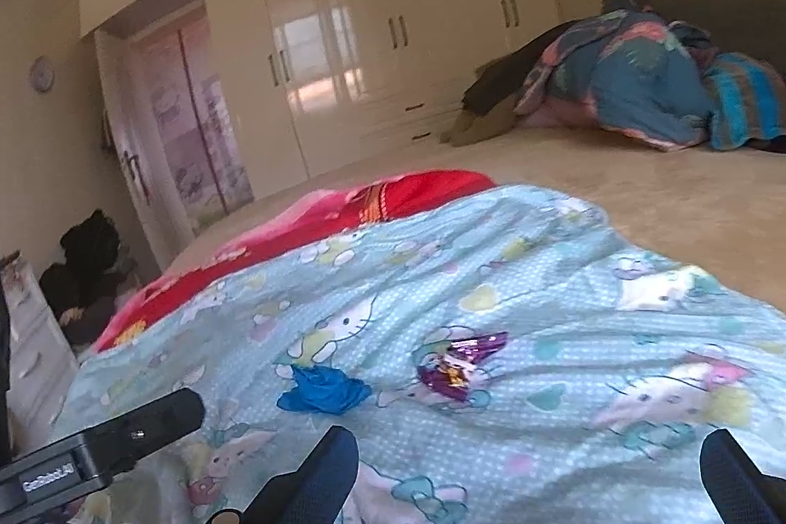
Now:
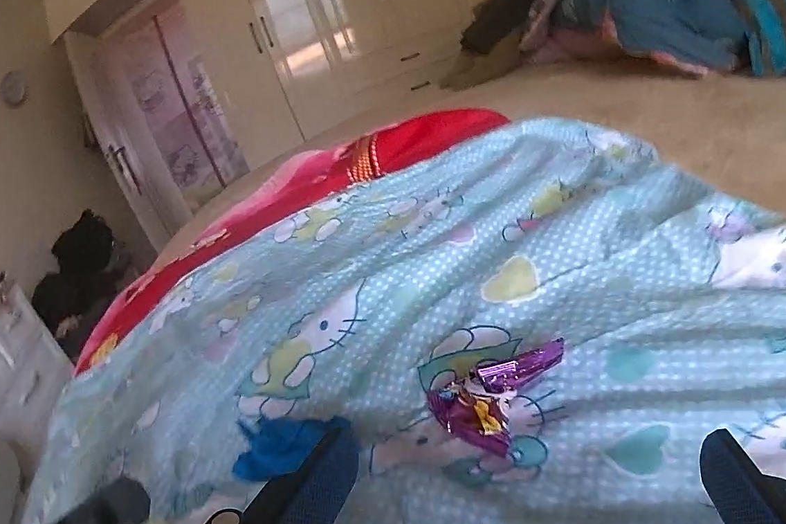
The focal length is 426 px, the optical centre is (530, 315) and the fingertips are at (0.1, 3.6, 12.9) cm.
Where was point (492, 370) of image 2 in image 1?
[460, 344]
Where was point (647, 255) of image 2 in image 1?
[573, 288]
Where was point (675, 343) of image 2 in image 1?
[577, 337]
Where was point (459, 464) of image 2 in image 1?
[435, 405]
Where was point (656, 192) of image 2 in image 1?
[589, 246]
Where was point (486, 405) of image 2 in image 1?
[456, 371]
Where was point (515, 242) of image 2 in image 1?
[485, 276]
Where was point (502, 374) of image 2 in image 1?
[466, 346]
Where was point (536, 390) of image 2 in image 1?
[488, 364]
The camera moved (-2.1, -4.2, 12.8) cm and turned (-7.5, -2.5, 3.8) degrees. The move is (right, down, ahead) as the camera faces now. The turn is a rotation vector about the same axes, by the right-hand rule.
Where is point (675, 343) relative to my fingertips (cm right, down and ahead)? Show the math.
Match in image 1: (577, 337)
Lens distortion: too large to triangulate
Depth ≈ 20.5 cm
Right of the camera ≈ 7.3 cm
Down from the camera ≈ 1.4 cm
Offset = (right, down, depth) - fingertips = (7.3, 1.4, 20.5) - (0.1, 3.6, 12.9) = (7.2, -2.2, 7.6) cm
Would closing now pinch that exact spot? no
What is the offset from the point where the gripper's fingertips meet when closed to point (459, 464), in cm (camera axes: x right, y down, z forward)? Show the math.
Match in image 1: (435, 405)
Lens distortion: small
With the camera's turn undone = (435, 405) rotated by (7.5, 2.5, -3.8) degrees = (460, 353)
Shift in y = 353 - 464 = -111 px
Pixels from centre = 353 - 315 = 38 px
Depth = (focal length × move down - pixels from centre × move ahead) / shift = (426 × (-4.2) - 38 × 12.8) / (-111) = (-1789.2 - 486.4) / (-111) = -2275.6 / (-111) = 20.5 cm
Right of the camera ≈ -3.6 cm
Down from the camera ≈ 7.5 cm
Offset = (right, down, depth) - fingertips = (-3.6, 7.5, 20.5) - (0.1, 3.6, 12.9) = (-3.7, 3.9, 7.6) cm
Would closing now pinch that exact spot? no
